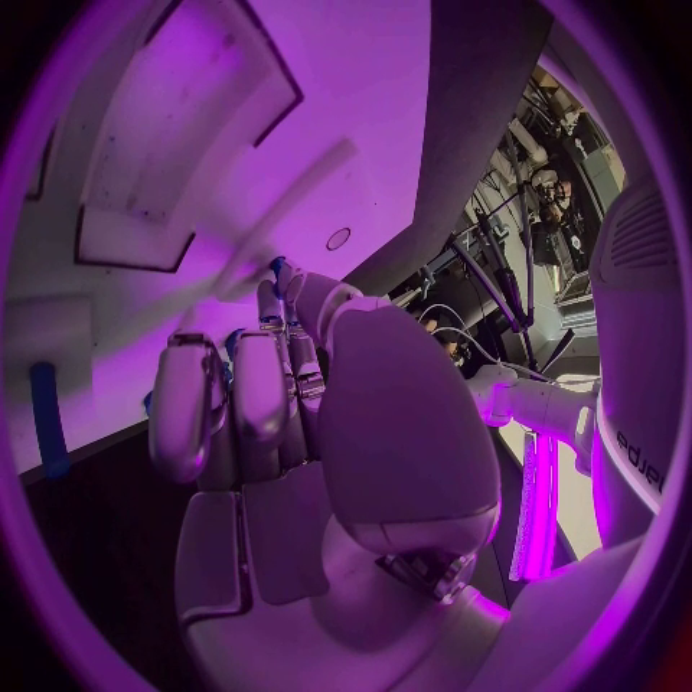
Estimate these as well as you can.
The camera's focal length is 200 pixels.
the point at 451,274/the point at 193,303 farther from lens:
the point at 451,274
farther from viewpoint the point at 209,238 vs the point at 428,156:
the point at 428,156
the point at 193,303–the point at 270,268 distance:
0.055 metres
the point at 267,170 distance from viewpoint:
0.068 metres
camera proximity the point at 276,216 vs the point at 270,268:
the point at 276,216
